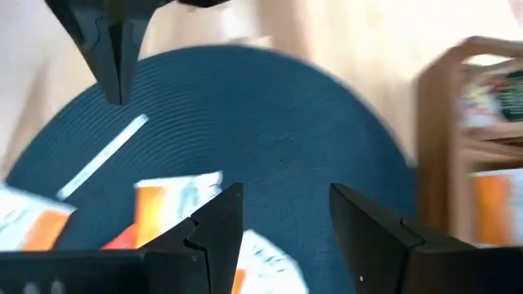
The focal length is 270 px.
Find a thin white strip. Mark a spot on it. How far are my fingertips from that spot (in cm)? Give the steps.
Where the fingertips would meet: pixel (292, 192), depth ≈ 10.9 cm
Thin white strip: pixel (139, 122), depth ≈ 25.2 cm
Ahead = object depth - fingertip depth = 25.2 - 10.9 = 14.3 cm
Right of the fingertips ≈ -13.2 cm
Down from the fingertips ≈ -4.2 cm
Distance = √(ahead² + right² + down²) = √(14.3² + (-13.2)² + (-4.2)²) = 19.9 cm
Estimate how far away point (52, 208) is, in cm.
22.7
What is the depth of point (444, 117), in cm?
21.5
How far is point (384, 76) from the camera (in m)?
0.268
